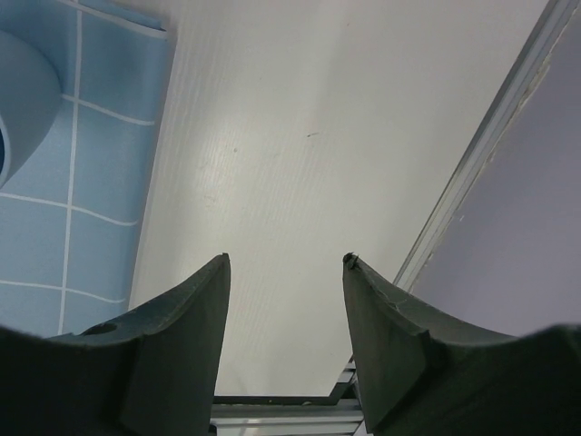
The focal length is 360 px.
Sideways, where's the blue grid cloth at (73, 204) compared to the fingertips (centimeters)? Just the number. Count right as positive. Answer: -16.3
What about the cup at (29, 81), within 30 cm of the jaw tips? Answer yes or no. Answer: yes
Along the line the hand is pointing, how far ahead of the fingertips does the blue grid cloth at (73, 204) lie (centimeters)? Just the number. Answer: 9.7
